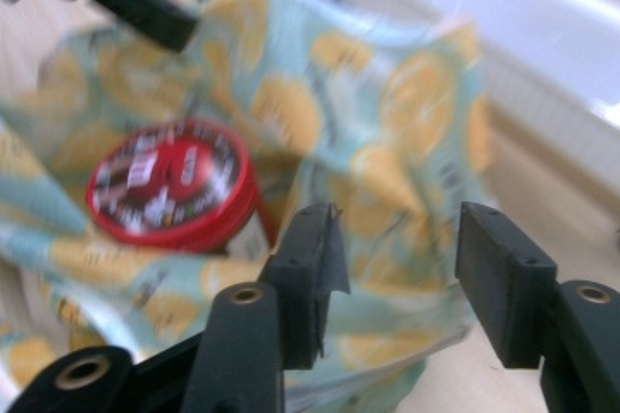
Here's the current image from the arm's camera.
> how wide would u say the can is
about 66 mm
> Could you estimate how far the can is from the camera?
about 145 mm
